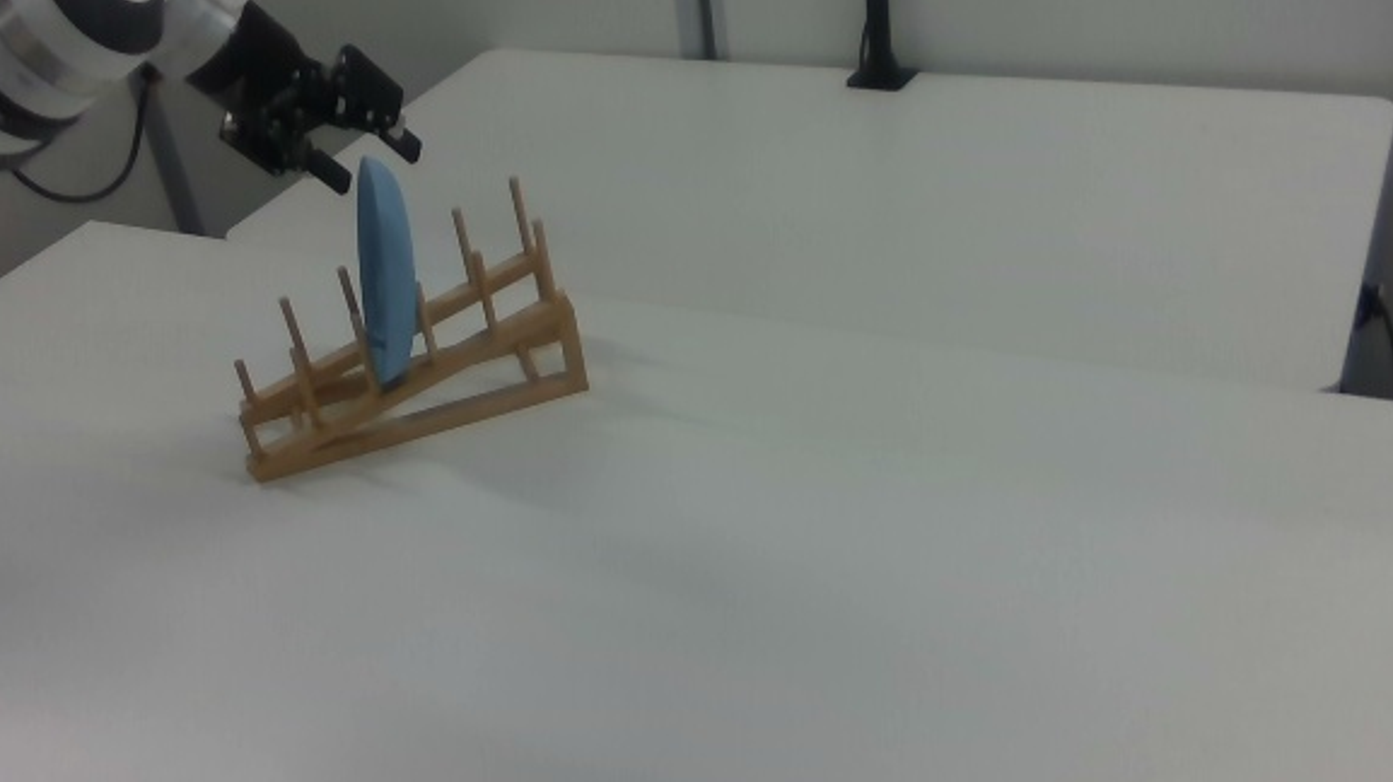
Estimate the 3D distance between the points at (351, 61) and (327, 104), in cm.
4.4
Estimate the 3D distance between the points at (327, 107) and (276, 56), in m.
0.059
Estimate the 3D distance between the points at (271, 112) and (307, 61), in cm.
5.5
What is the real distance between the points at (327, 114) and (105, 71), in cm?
20.5
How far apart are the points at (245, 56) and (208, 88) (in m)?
0.038
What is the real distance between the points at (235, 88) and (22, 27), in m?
0.181
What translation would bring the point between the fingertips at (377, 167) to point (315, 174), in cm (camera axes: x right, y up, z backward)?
-4.9, -0.6, 0.3
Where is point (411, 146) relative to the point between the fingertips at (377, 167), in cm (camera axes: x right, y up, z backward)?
3.3, 1.2, 3.6
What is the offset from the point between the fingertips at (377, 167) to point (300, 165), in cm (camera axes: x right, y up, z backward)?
-5.8, 0.0, 1.4
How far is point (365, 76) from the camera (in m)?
1.078
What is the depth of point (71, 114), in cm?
93.9
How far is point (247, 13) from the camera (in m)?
1.047
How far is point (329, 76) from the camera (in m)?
1.072
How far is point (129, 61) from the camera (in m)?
0.912
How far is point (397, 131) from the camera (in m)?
1.116
